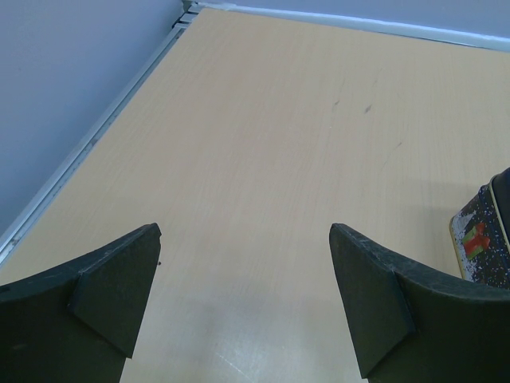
How much does the wrist need to advance for the fingertips to be even with the dark speckled tin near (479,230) in mm? Answer: 34 millimeters.
Compute the lateral displacement of the dark speckled tin from the center of the fingertips. (in mm) Answer: About 160 millimeters right, I think.
